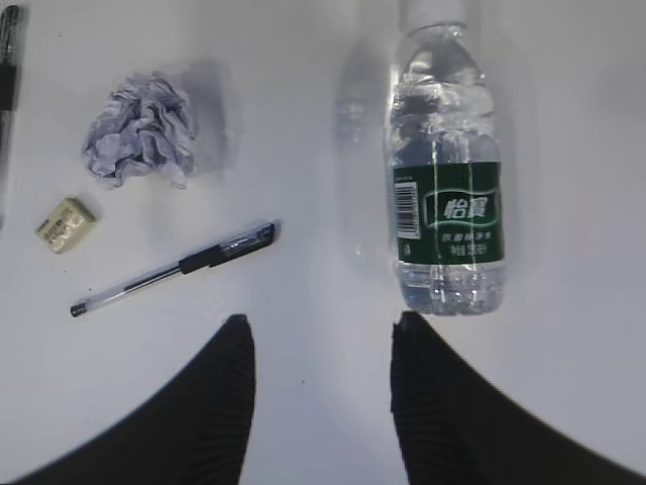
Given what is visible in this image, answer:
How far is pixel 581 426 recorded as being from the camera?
32.2cm

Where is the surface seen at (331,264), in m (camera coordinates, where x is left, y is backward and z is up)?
(-0.004, -0.330, -0.027)

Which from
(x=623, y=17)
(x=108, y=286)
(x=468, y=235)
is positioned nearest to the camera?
(x=468, y=235)

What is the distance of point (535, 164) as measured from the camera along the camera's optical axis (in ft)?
1.033

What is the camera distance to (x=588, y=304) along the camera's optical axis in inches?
12.48

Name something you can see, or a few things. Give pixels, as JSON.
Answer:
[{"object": "water bottle", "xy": [446, 202]}]

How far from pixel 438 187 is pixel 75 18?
0.867ft

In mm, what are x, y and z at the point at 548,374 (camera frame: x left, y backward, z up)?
(-143, -322, -97)

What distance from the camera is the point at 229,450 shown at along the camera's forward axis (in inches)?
3.65

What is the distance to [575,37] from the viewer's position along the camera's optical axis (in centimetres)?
30.8

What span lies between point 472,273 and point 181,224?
19.2cm

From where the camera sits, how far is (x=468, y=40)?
314 millimetres

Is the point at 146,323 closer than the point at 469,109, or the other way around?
the point at 469,109

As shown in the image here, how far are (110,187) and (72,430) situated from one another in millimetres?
187

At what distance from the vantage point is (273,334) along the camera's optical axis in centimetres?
33.6

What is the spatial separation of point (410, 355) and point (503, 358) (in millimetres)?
254

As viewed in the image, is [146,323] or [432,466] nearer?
[432,466]

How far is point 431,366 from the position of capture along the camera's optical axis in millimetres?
90
